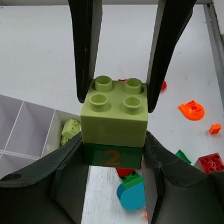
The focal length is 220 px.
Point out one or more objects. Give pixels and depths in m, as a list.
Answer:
- dark green brick (112,154): 0.121 m
- tray (19,133): 0.379 m
- lime green brick (112,116): 0.105 m

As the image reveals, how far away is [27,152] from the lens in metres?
0.404

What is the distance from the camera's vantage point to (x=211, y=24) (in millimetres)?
627

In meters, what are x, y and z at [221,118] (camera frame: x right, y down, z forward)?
(0.234, 0.013, 0.462)

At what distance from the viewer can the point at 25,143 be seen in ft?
1.305

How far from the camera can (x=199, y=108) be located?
0.468 m

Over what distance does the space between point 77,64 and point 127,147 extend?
4.9cm

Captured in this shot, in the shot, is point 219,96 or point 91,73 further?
point 219,96

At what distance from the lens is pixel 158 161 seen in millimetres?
90

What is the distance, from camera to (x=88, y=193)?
407 mm

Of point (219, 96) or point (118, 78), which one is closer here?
point (219, 96)

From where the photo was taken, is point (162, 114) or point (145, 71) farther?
point (145, 71)

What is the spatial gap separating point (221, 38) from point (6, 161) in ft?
1.934

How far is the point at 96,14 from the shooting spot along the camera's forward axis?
110 mm

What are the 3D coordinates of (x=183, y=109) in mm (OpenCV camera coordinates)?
(154, -6, 477)

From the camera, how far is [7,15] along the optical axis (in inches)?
28.97

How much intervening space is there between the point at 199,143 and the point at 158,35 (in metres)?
0.382

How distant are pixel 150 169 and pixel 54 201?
40 millimetres
